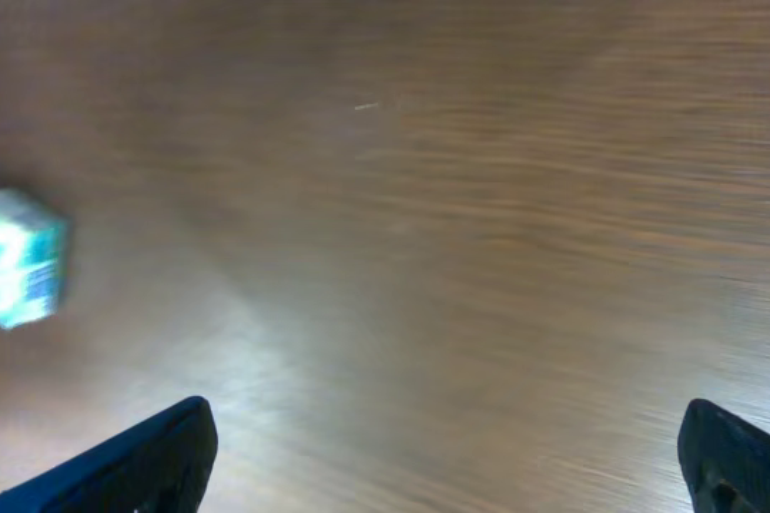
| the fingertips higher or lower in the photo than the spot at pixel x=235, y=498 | higher |
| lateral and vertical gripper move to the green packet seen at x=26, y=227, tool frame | 26 centimeters to the left, then 3 centimeters down |
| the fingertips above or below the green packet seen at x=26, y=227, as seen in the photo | below |
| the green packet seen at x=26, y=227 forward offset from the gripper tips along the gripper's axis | 19 centimeters |
